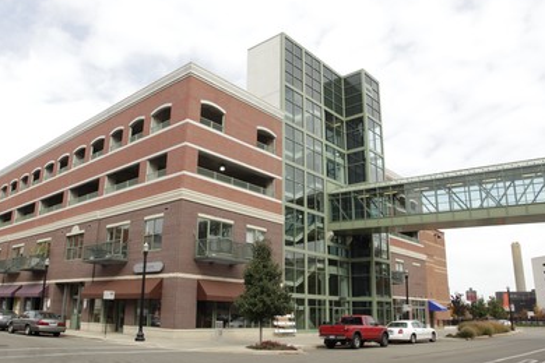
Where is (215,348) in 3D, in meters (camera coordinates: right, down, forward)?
(-2.77, 8.12, 23.20)

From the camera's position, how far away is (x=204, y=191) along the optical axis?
30679mm

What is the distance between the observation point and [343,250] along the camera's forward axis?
4280cm

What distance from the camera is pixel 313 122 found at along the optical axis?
43254mm

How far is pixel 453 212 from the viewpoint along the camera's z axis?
114 feet

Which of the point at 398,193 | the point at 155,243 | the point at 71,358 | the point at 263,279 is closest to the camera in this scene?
the point at 71,358

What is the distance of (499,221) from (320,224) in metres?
13.3

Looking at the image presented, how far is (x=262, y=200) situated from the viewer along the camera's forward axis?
115ft

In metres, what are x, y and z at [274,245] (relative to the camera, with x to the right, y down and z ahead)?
(0.11, 4.59, 34.77)

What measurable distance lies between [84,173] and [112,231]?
7.99 metres

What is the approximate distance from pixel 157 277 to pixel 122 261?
13.6ft

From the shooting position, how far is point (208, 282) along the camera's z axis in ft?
97.1

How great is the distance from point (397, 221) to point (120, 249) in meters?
20.4

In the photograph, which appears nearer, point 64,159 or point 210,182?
point 210,182

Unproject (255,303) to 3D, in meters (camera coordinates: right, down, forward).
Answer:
(-0.92, 6.24, 24.48)

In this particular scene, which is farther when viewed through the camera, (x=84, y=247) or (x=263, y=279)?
(x=84, y=247)

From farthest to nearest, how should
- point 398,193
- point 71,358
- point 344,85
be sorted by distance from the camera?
point 344,85, point 398,193, point 71,358

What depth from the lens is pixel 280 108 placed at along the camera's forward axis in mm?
39760

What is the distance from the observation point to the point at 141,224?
3193 centimetres

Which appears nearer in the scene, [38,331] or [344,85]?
[38,331]

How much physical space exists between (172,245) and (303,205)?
44.3 ft

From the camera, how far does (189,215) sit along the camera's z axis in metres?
29.3

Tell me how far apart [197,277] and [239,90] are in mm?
13996
